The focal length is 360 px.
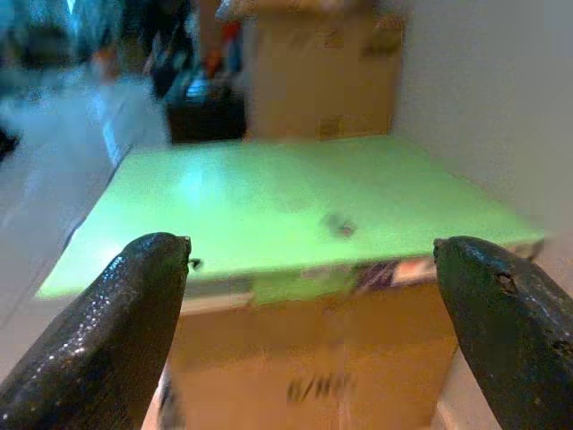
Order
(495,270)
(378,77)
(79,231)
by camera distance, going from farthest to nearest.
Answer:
(378,77) → (79,231) → (495,270)

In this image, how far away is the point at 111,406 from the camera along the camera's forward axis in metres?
0.061

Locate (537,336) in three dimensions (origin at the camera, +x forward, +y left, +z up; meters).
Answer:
(0.062, -0.043, -0.022)

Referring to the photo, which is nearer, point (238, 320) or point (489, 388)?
point (489, 388)

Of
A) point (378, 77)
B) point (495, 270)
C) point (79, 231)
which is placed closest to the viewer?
point (495, 270)

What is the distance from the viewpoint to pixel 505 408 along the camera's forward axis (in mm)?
71

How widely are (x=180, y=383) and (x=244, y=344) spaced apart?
0.118m

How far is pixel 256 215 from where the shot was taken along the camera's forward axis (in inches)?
20.70

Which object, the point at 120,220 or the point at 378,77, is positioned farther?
the point at 378,77

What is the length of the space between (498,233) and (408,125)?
385mm

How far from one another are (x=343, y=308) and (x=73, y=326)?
0.463 metres

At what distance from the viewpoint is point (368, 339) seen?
0.538m

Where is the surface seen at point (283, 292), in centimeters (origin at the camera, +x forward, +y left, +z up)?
(40.9, 0.2, -9.2)

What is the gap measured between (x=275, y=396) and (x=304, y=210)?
292 mm

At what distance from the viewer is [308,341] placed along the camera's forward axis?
512mm

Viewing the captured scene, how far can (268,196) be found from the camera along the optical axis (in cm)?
57.8

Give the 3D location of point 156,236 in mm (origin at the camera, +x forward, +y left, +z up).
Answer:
(88, 31, -6)

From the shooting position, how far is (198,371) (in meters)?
0.507

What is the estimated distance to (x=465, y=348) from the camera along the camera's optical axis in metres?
0.087

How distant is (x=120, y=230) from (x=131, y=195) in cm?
11.2

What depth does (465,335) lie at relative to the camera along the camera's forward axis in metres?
0.086

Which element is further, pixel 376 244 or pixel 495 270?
pixel 376 244

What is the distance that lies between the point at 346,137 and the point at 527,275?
0.800 metres
